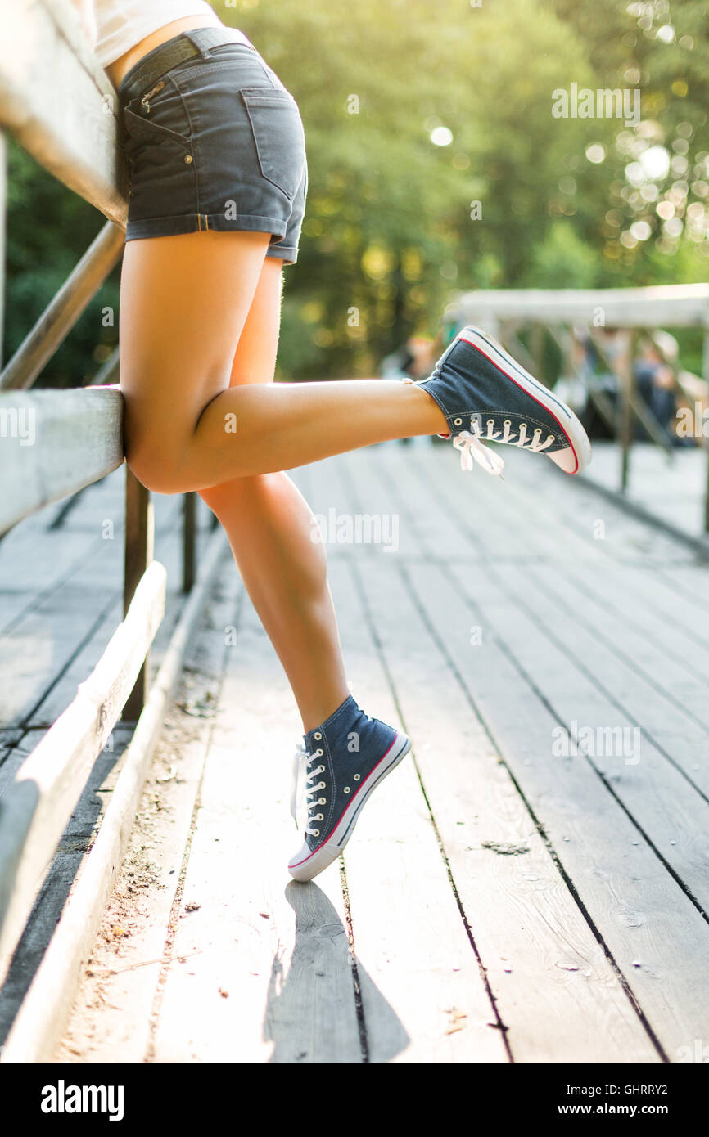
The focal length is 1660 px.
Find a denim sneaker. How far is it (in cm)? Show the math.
Position in the image: (340, 781)
Edges: (297, 879), (365, 716)
Size in the image = √((365 − 297)² + (879 − 716)²) = 177 px
Physical size ≈ 24.4 cm
Depth = focal length × physical size / size in the image = 1660 × 24.4 / 177 = 228.8 cm
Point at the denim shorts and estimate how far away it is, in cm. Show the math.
Position in the image: (214, 148)
Edges: (164, 46), (285, 262)
Size in the image = √((285 − 164)² + (262 − 46)²) = 248 px
Physical size ≈ 30.9 cm
Depth = focal length × physical size / size in the image = 1660 × 30.9 / 248 = 206.8 cm
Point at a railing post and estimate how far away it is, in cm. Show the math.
Position in the image: (134, 572)
Edges: (130, 469), (134, 720)
Size in the image = √((134 − 130)² + (720 − 469)²) = 251 px
Physical size ≈ 42.0 cm
Depth = focal length × physical size / size in the image = 1660 × 42.0 / 251 = 277.8 cm
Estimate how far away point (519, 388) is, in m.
2.207
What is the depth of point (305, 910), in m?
2.216
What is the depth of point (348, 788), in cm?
227.4
